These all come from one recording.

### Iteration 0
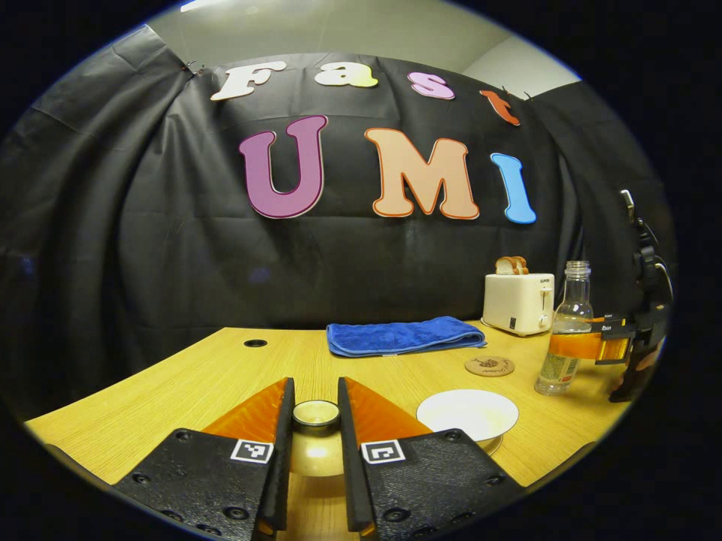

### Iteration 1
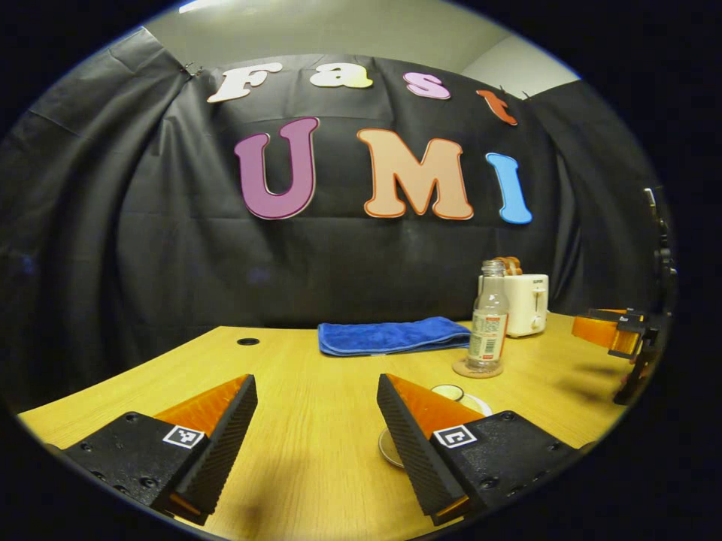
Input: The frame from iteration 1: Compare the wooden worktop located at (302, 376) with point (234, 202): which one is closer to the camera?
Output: The wooden worktop located at (302, 376)
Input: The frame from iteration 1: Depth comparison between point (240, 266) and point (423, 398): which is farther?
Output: Point (240, 266)
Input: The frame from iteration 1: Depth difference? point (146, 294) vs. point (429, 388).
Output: About 16.2 centimetres
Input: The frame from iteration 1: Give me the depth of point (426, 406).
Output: About 10.3 centimetres
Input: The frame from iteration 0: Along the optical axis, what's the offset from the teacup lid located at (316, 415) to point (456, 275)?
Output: About 54.0 centimetres
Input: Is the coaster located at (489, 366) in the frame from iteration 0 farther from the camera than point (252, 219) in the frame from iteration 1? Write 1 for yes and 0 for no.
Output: 0
